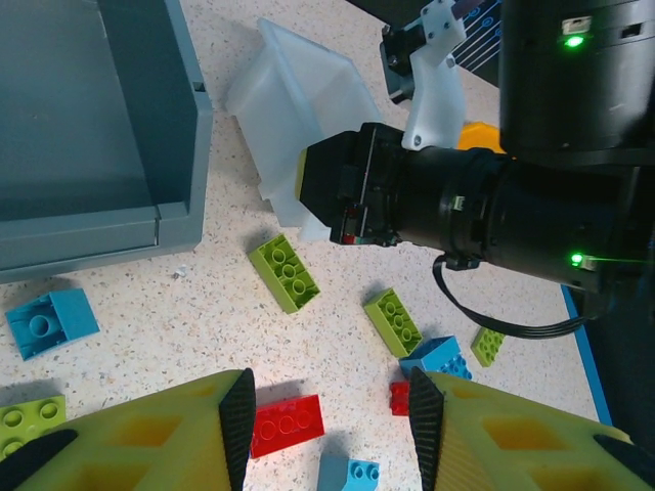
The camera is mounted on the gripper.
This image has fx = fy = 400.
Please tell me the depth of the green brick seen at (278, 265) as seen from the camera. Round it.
Around 35 cm
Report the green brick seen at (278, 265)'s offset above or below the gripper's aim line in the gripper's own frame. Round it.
10 cm down
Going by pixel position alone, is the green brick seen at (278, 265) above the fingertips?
Yes
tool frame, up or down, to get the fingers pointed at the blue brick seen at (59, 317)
Down
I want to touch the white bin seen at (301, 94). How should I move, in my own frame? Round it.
3 cm left, 4 cm up and 25 cm forward
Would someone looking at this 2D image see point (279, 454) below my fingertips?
Yes
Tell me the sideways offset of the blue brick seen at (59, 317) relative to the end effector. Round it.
16 cm left
